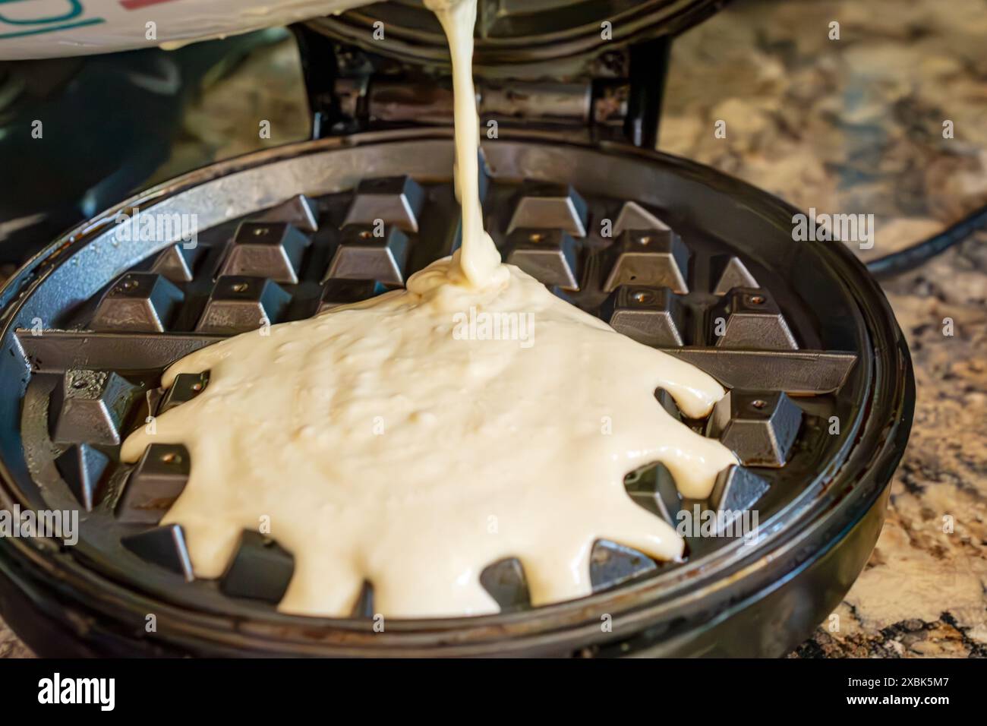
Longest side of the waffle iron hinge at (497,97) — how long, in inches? close to 3.9 inches
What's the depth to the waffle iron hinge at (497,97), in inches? It's 18.2 inches away.
